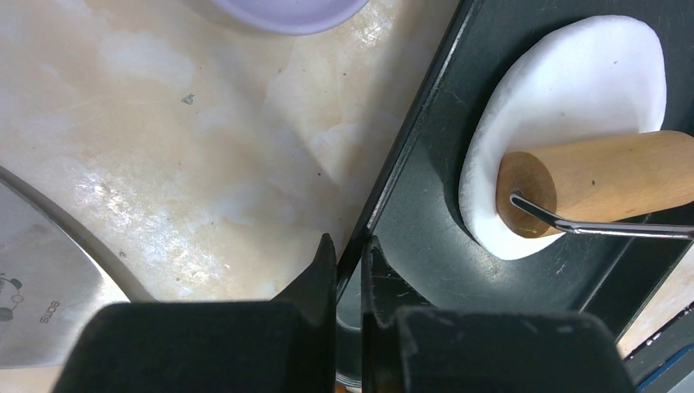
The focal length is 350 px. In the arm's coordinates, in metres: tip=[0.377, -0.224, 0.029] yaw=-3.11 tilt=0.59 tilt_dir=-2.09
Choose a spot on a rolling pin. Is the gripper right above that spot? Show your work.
Rolling pin: at (618, 178)
Going straight down, the gripper lands at: (342, 228)
Gap right in the picture ≈ 0.110 m
Gap up in the picture ≈ 0.026 m
Picture right, in the arm's axes = (cos(yaw), sin(yaw)) = (cos(-3.11), sin(-3.11)) = (-1.000, -0.032)
Picture up, in the arm's axes = (-sin(yaw), cos(yaw)) = (0.032, -1.000)
Move = gap right × picture right + gap up × picture up = 0.110 × (-1.000, -0.032) + 0.026 × (0.032, -1.000) = (-0.109, -0.030) m
Target = tip + move = (0.377, -0.224) + (-0.109, -0.030) = (0.268, -0.254) m
Distance to move = √((-0.109)² + (-0.030)²) = 0.113 m
Lined up (within 0.02 m)? 0.113 ≥ 0.02, so no
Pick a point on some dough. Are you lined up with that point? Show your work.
Dough: at (579, 92)
Going straight down, the gripper lands at: (342, 228)
Gap right in the picture ≈ 0.113 m
Gap up in the picture ≈ 0.058 m
Picture right, in the arm's axes = (cos(yaw), sin(yaw)) = (cos(-3.11), sin(-3.11)) = (-1.000, -0.032)
Picture up, in the arm's axes = (-sin(yaw), cos(yaw)) = (0.032, -1.000)
Move = gap right × picture right + gap up × picture up = 0.113 × (-1.000, -0.032) + 0.058 × (0.032, -1.000) = (-0.111, -0.062) m
Target = tip + move = (0.377, -0.224) + (-0.111, -0.062) = (0.266, -0.286) m
Distance to move = √((-0.111)² + (-0.062)²) = 0.127 m
Lined up (within 0.02 m)? 0.127 ≥ 0.02, so no
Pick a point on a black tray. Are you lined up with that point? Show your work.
Black tray: at (596, 274)
Going straight down, the gripper lands at: (342, 228)
Gap right in the picture ≈ 0.191 m
Gap up in the picture ≈ -0.071 m
Picture right, in the arm's axes = (cos(yaw), sin(yaw)) = (cos(-3.11), sin(-3.11)) = (-1.000, -0.032)
Picture up, in the arm's axes = (-sin(yaw), cos(yaw)) = (0.032, -1.000)
Move = gap right × picture right + gap up × picture up = 0.191 × (-1.000, -0.032) + (-0.071) × (0.032, -1.000) = (-0.193, 0.065) m
Target = tip + move = (0.377, -0.224) + (-0.193, 0.065) = (0.184, -0.159) m
Distance to move = √((-0.193)² + 0.065²) = 0.204 m
Lined up (within 0.02 m)? 0.204 ≥ 0.02, so no
